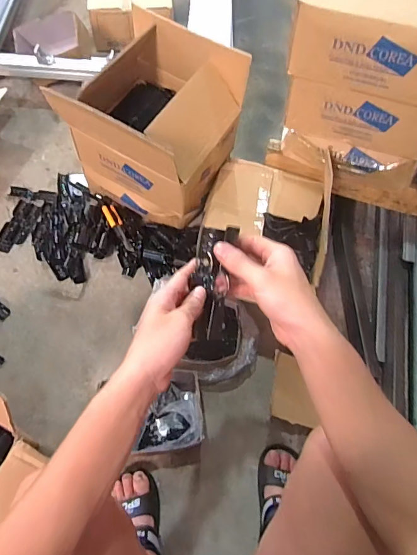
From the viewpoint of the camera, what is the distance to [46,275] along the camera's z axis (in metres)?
1.01

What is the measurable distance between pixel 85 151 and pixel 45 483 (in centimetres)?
80.1

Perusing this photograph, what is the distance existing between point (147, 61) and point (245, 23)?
82.5cm

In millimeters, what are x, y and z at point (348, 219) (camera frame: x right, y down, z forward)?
(381, -157, 1106)

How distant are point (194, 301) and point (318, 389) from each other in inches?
6.23

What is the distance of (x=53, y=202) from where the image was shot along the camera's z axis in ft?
3.66

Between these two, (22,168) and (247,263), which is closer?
(247,263)

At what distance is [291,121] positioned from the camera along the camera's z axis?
917 mm

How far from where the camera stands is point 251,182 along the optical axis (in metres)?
1.05

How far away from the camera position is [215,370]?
2.826 ft

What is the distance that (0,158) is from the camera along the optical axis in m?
1.18

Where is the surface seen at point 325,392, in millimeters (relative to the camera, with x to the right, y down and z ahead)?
(118, 116, 408)

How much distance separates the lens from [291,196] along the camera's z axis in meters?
1.02

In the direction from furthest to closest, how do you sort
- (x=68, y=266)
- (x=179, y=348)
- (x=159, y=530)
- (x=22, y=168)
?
(x=22, y=168), (x=68, y=266), (x=159, y=530), (x=179, y=348)

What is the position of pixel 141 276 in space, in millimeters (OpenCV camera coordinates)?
(-170, -2, 1025)

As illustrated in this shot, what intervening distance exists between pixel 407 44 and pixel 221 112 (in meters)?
0.39

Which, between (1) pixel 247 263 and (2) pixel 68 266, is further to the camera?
(2) pixel 68 266

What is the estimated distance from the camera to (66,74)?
1.19 metres

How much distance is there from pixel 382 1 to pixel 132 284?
2.531ft

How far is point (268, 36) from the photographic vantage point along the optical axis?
1.55 metres

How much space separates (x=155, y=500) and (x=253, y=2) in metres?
1.76

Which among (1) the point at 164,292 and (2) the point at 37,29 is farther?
(2) the point at 37,29

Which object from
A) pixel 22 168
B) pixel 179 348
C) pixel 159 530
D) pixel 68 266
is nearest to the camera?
pixel 179 348
